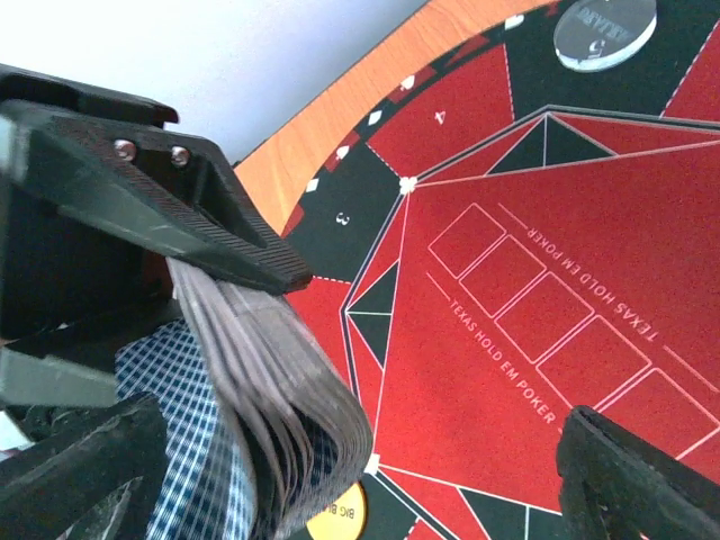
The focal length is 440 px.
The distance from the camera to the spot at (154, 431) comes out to 9.0 cm.
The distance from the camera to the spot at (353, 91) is 43.1 cm.
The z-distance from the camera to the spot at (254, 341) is 9.2 cm.
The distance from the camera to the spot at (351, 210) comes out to 37.6 cm.
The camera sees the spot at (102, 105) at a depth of 14.0 cm.
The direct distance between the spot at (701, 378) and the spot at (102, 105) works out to 27.7 cm.
